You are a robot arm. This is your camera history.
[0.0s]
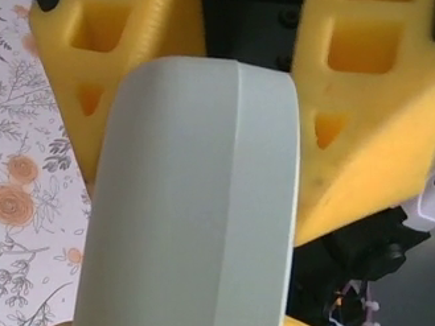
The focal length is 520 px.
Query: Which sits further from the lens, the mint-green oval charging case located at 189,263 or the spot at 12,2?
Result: spot at 12,2
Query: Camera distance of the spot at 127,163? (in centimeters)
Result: 6.7
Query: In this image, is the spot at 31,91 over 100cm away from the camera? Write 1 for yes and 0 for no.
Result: 0
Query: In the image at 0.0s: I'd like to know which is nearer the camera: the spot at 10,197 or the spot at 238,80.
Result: spot at 238,80
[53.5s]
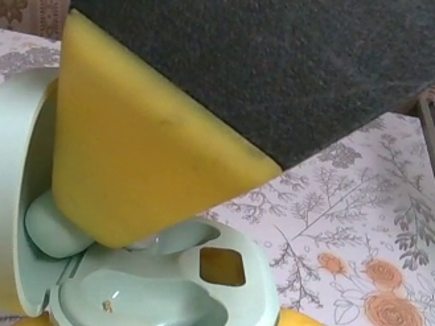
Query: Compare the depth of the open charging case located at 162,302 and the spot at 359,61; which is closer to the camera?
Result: spot at 359,61
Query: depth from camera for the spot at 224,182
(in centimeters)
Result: 6.9
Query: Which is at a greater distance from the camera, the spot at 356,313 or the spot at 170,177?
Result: spot at 356,313
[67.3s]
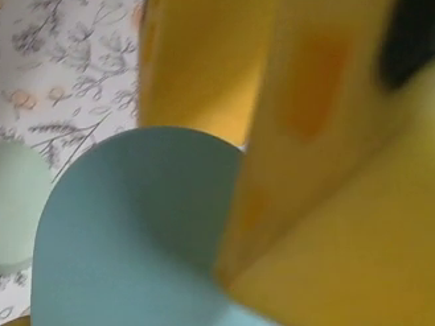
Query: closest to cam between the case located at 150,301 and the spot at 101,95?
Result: case located at 150,301
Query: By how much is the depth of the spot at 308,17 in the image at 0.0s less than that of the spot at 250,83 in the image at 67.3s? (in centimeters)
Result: 3.1
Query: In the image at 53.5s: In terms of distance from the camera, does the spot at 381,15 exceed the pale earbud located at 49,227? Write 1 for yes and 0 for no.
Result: 0
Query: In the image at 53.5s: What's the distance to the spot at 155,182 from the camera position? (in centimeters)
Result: 7.4
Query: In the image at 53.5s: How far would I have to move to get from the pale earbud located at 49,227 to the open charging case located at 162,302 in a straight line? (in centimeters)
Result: 2.3
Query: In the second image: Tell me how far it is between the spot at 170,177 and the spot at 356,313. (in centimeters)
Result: 32.4
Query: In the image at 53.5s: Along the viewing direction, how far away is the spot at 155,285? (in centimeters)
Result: 9.0
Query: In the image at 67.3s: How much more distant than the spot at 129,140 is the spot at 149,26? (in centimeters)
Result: 4.6
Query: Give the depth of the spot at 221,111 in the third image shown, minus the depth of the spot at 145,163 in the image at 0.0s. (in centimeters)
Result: 5.1
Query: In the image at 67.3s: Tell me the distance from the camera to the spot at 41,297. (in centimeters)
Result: 7.1
